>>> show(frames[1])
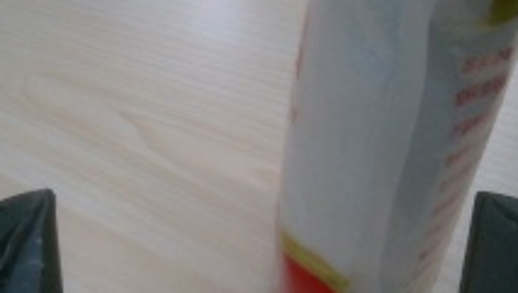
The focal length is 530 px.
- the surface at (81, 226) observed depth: 8.3 inches
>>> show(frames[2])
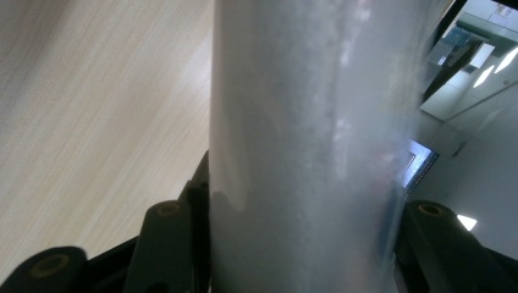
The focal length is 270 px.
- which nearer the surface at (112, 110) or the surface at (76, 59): the surface at (76, 59)
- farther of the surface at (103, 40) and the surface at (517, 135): the surface at (517, 135)
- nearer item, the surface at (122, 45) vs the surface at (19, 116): the surface at (19, 116)
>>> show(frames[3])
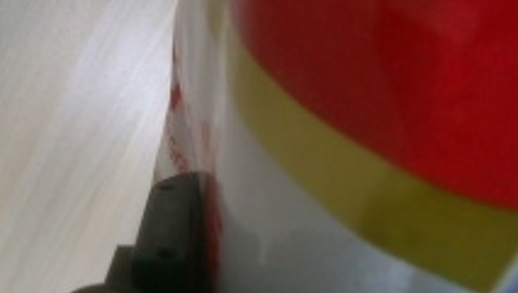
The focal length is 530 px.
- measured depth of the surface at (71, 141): 10.2 inches
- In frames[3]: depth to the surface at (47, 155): 9.9 inches
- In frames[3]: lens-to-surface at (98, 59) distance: 9.8 inches
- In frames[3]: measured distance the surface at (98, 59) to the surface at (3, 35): 2.1 inches
